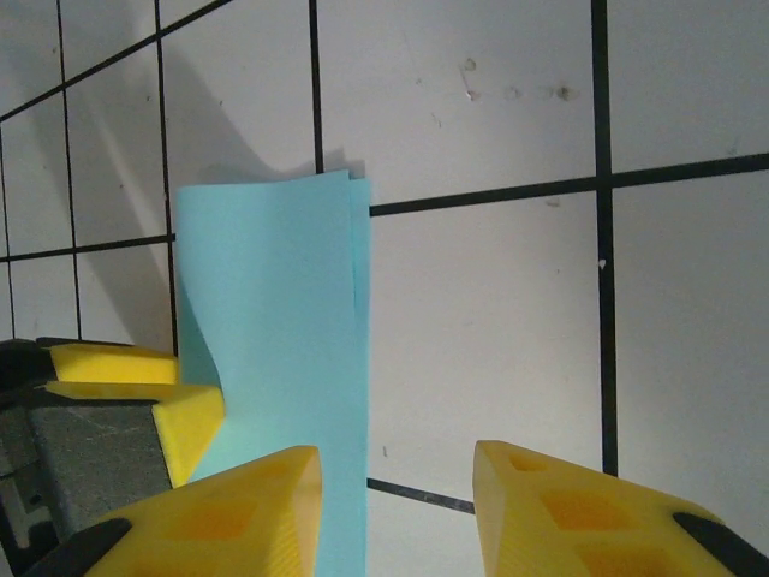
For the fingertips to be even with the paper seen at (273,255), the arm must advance 11.5 cm.
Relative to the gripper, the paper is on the left.
